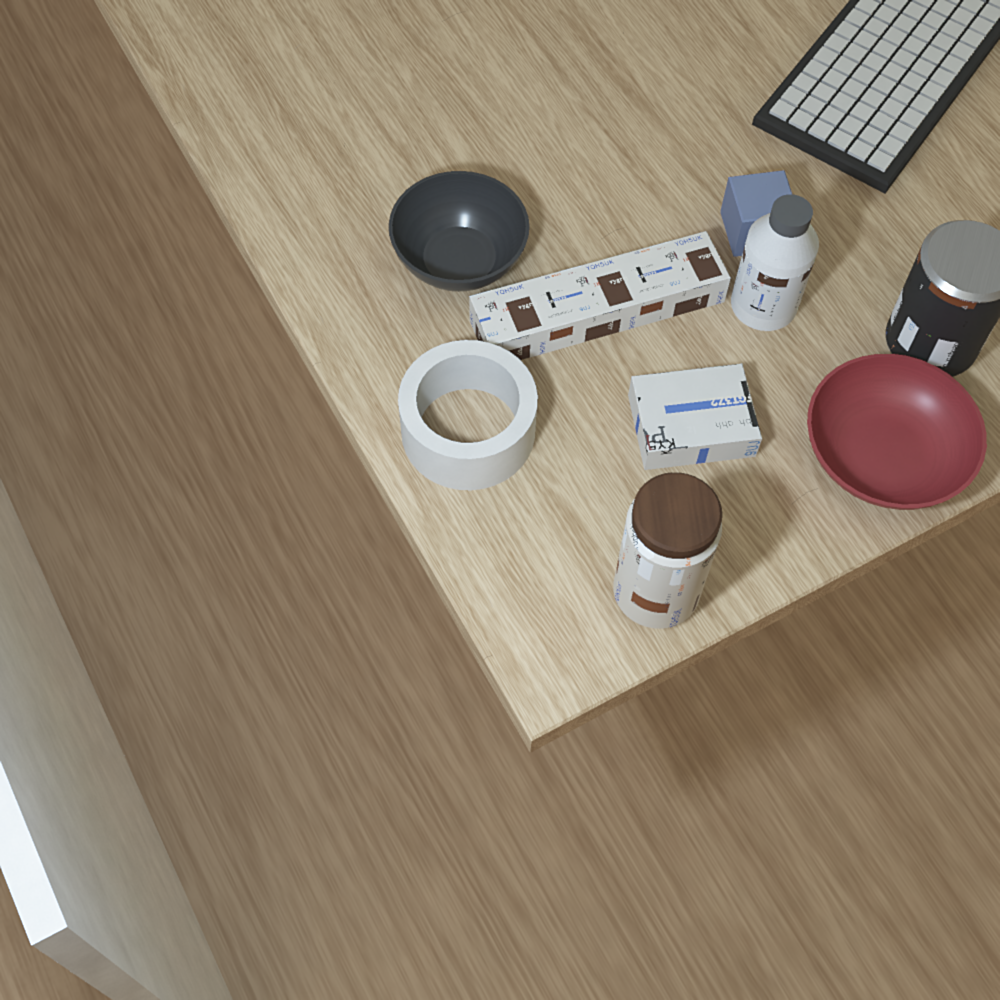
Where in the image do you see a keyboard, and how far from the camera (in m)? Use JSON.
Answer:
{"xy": [880, 82], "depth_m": 1.236}

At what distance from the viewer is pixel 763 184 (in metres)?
1.144

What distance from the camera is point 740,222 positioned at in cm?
113.2

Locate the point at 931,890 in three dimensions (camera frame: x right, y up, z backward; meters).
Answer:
(0.496, -0.449, -1.640)

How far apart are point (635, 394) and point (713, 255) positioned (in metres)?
0.142

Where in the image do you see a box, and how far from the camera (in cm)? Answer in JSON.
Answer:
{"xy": [601, 297], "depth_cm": 110.6}

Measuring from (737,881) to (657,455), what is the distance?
30.27 inches

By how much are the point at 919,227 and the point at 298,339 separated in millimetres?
520

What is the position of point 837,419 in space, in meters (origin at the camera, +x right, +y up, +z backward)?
(0.257, 0.061, -1.088)

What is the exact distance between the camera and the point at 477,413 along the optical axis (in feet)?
3.594

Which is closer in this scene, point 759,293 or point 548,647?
point 548,647

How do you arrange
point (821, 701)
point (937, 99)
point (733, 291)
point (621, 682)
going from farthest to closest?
1. point (821, 701)
2. point (937, 99)
3. point (733, 291)
4. point (621, 682)

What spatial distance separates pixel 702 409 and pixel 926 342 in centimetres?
17.9

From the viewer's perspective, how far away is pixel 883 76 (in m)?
1.243

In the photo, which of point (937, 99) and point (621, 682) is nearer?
point (621, 682)

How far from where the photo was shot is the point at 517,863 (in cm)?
164.8

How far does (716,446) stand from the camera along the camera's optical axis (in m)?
1.057

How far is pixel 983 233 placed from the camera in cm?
104.4

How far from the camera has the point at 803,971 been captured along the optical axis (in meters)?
1.597
